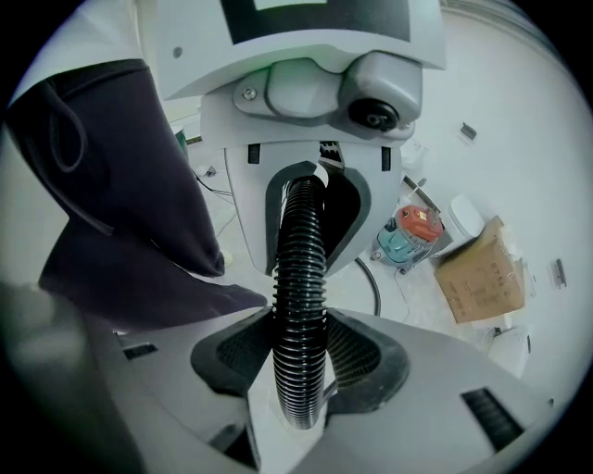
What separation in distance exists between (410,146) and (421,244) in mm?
1335

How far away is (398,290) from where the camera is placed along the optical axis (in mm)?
877

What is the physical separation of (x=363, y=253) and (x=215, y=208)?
126.6cm

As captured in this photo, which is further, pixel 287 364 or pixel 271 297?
pixel 271 297

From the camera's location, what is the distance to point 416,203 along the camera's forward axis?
144.6 cm

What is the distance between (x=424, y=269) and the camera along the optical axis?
98.4cm

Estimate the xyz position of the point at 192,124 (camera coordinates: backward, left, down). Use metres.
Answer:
(-1.492, 1.649, -1.759)

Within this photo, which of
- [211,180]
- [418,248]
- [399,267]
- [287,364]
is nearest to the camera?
[287,364]

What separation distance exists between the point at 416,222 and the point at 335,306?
2.293 ft

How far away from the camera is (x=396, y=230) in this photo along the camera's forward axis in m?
0.782

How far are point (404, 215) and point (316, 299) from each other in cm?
92.1

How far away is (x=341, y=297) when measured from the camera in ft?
2.718

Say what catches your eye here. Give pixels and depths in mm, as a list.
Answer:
- vacuum cleaner (412, 232): 692 mm

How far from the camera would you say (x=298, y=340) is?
0.238ft

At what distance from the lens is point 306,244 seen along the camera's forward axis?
9.0cm

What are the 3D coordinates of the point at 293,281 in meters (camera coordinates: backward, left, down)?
(-0.086, 0.003, 0.028)

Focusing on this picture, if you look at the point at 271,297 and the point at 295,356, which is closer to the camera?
the point at 295,356

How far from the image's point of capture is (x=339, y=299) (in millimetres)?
822
